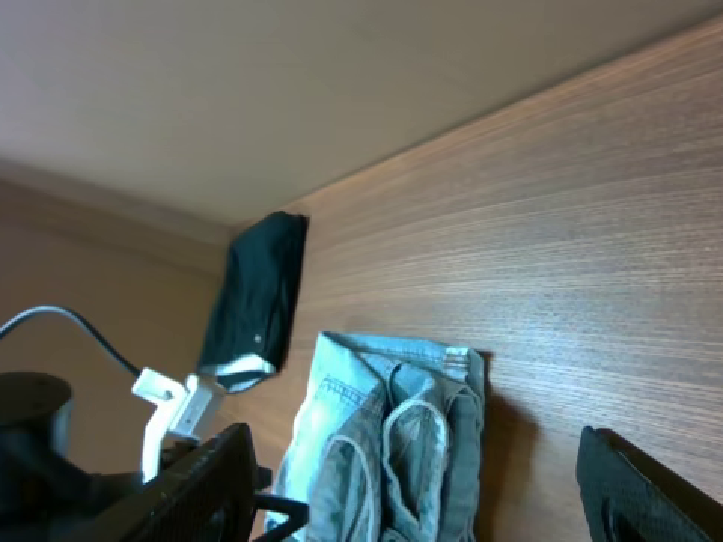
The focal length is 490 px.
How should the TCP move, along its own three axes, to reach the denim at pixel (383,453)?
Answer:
35 mm left; 207 mm down; 204 mm forward
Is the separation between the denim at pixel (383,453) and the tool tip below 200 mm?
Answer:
no
